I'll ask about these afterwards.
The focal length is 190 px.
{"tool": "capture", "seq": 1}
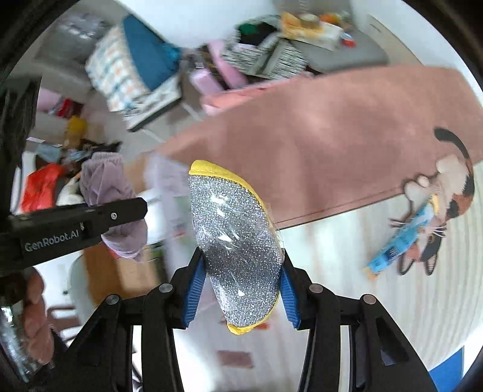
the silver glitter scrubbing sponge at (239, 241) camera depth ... 10 centimetres.
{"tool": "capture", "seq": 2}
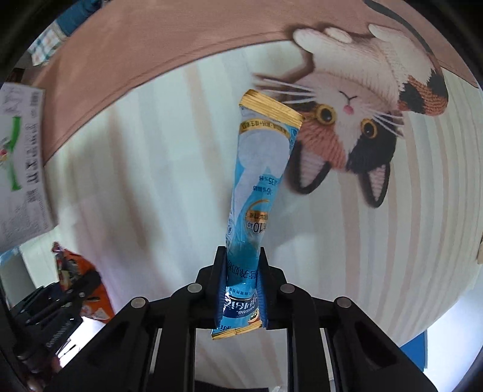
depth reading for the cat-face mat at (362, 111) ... 12 centimetres.
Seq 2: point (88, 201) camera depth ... 17 centimetres.
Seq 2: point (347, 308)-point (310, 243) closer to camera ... Point (347, 308).
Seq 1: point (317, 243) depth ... 24 centimetres.
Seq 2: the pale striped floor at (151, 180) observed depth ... 15 centimetres.
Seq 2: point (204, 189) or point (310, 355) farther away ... Point (204, 189).
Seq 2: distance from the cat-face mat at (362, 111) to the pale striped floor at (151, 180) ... 20 centimetres.
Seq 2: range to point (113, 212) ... 17 centimetres.
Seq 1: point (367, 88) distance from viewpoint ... 22 centimetres.
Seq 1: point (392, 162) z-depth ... 20 centimetres.
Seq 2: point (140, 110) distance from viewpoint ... 14 centimetres.
